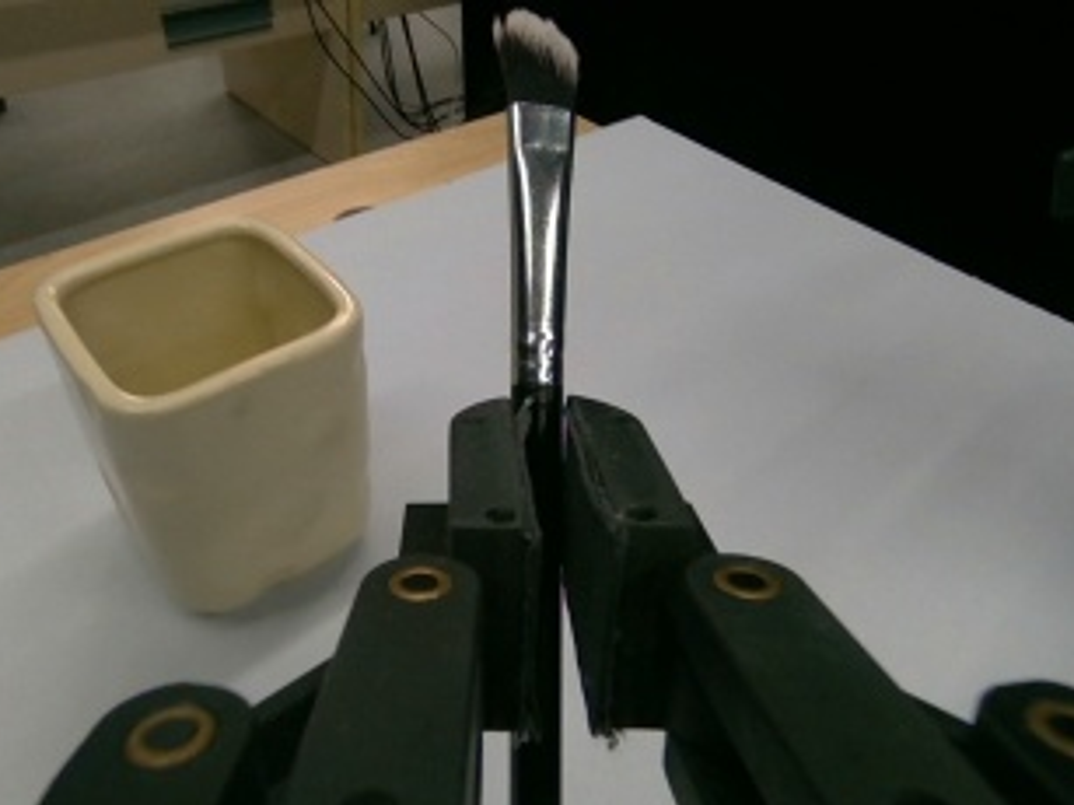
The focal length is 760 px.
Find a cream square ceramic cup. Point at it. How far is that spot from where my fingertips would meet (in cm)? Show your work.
Where the fingertips would meet: pixel (527, 470), depth: about 11.4 cm
Cream square ceramic cup: pixel (208, 411), depth: about 20.3 cm
Forward = object depth - fingertip depth = 20.3 - 11.4 = 8.9 cm
Right of the fingertips: about -7.8 cm
Down from the fingertips: about -1.0 cm
Distance = sqrt(forward^2 + right^2 + down^2) = sqrt(8.9^2 + (-7.8)^2 + (-1.0)^2) = 11.9 cm
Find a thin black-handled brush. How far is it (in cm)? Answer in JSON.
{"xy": [533, 225], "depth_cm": 10.0}
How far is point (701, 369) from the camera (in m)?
0.385
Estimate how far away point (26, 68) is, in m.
1.237
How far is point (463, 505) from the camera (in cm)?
8.0
